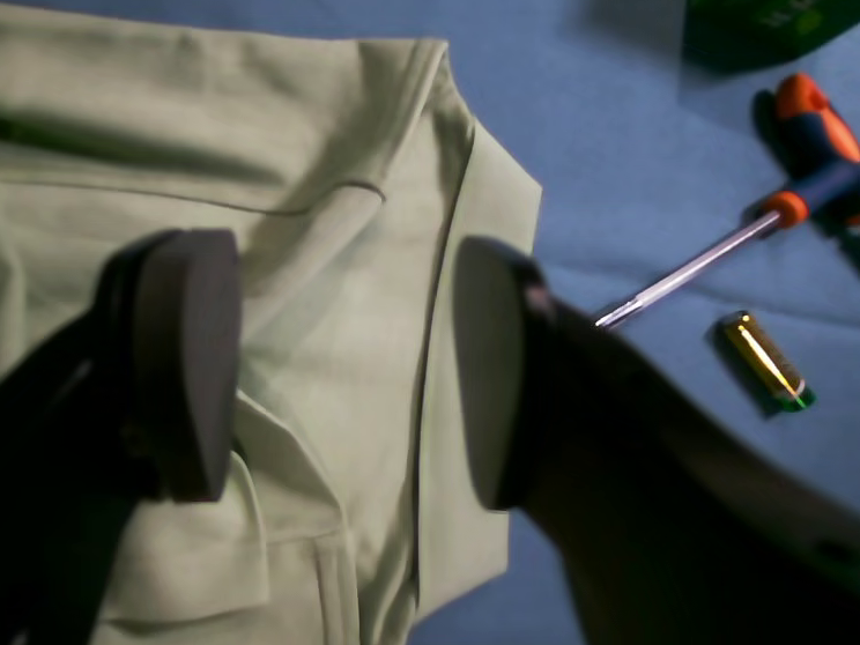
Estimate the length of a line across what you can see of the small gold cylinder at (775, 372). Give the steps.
Physical size ≈ 5.1 cm
Endpoints: (728, 316), (805, 408)
Size in pixels = √((805 − 728)² + (408 − 316)²) = 120 px
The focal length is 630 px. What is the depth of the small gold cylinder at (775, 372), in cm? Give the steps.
Distance = focal length × physical size ÷ size in pixels = 630 × 5.1 ÷ 120 = 26.8 cm
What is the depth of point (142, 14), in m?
0.243
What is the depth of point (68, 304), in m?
0.207
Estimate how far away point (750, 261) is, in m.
0.294
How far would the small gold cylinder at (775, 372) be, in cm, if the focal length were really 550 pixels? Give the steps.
Distance = focal length × physical size ÷ size in pixels = 550 × 5.1 ÷ 120 = 23.4 cm
